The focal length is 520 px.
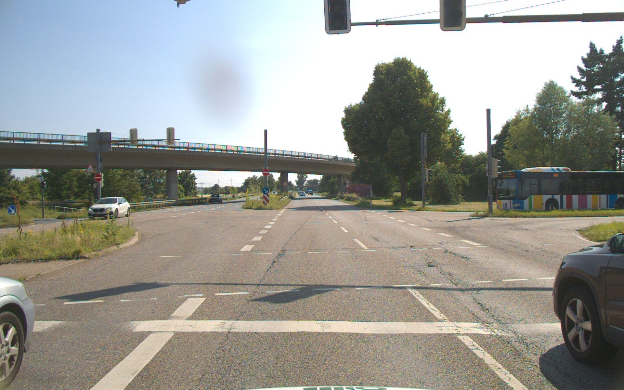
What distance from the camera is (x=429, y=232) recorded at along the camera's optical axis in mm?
20026

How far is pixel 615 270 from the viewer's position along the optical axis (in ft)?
14.2

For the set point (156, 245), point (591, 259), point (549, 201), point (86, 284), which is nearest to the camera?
point (591, 259)

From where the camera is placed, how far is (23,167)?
5727 cm

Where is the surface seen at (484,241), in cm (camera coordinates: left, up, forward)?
(-515, -146, 1618)

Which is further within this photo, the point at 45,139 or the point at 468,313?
the point at 45,139

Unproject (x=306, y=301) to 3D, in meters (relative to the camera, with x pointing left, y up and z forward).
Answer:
(0.14, -1.47, 7.35)

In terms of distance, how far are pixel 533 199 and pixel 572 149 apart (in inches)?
700

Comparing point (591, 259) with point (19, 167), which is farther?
point (19, 167)

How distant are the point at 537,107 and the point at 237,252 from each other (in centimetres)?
4188

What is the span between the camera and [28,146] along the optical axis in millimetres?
52806

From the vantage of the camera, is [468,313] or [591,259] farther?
[468,313]

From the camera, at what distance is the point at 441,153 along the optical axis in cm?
5160

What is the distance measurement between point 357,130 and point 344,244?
132ft

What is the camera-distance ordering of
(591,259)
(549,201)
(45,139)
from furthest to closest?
(45,139), (549,201), (591,259)

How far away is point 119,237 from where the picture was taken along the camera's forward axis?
15639 millimetres

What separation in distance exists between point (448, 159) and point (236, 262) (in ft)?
148

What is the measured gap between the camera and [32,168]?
193 ft

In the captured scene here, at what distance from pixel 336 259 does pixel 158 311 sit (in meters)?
5.71

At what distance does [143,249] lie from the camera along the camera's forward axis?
14016mm

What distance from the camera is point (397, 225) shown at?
24.3 metres

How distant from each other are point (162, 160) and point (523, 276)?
2591 inches

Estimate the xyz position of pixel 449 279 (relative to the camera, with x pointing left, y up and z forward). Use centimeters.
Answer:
(-236, -149, 939)
